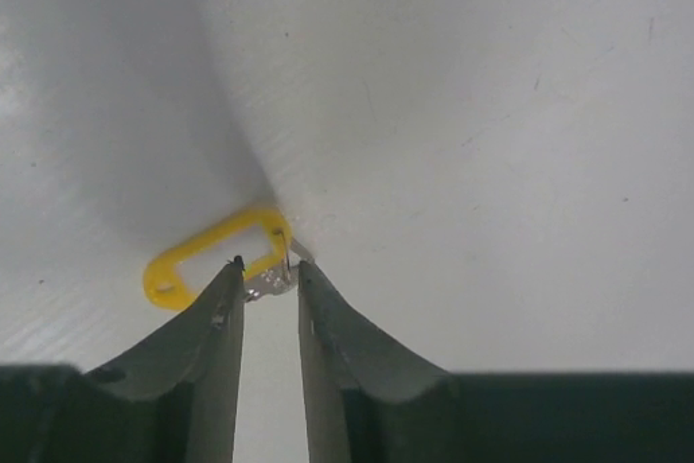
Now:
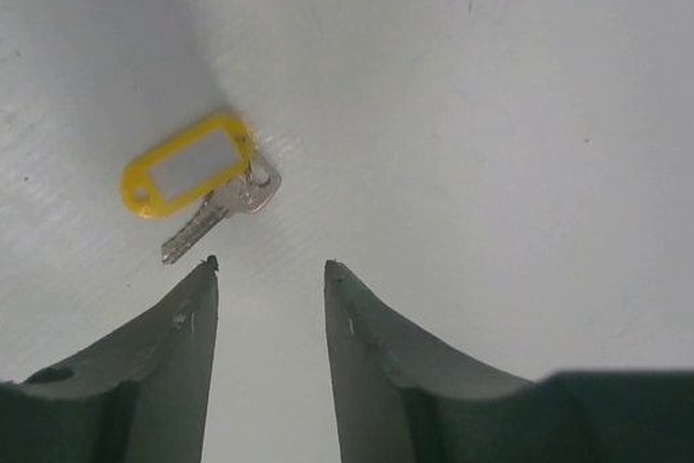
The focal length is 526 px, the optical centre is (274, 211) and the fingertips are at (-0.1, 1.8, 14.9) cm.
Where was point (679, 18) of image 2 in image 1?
out of view
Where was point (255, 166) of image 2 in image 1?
[290, 252]
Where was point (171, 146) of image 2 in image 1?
[201, 242]
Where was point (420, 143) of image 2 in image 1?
[462, 215]
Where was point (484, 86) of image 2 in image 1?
[537, 159]
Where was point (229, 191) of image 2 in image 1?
[259, 277]
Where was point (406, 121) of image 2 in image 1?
[451, 197]
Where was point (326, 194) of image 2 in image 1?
[359, 269]
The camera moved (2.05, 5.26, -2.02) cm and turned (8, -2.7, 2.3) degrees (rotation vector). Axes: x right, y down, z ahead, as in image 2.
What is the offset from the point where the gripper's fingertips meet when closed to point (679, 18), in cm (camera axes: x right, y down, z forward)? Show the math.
Match in image 1: out of view, so can't triangulate
Depth by eye: about 22.3 cm
Right of the camera: about 17.4 cm
Down from the camera: about -8.3 cm
From the fingertips = (right, down, depth) - fingertips = (17.4, -8.3, 22.3) - (-0.1, 1.8, 14.9) = (17.5, -10.1, 7.4) cm
Between the fingers? no
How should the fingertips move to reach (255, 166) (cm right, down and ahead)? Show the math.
Match in image 1: (290, 252)
Lens distortion: small
With the camera's turn undone = (290, 252) rotated by (-8, 2.7, -2.3) degrees = (319, 326)
Disparity in y = 326 - 166 = 160 px
Pixels from centre = 326 - 211 = 115 px
Depth = (focal length * move down - pixels from centre * move ahead) / disparity = (526 * 5.26 - 115 * (-2.02)) / 160 = (2766.76 - (-232.3)) / 160 = 2999.06 / 160 = 18.7 cm
Right of the camera = (x - centre x) * depth / focal length = (255 - 274) * 18.7 / 526 = -0.7 cm
Down from the camera = (y - centre y) * depth / focal length = (166 - 211) * 18.7 / 526 = -1.6 cm
From the fingertips = (right, down, depth) - fingertips = (-0.7, -1.6, 18.7) - (-0.1, 1.8, 14.9) = (-0.6, -3.4, 3.8) cm
Between the fingers? no
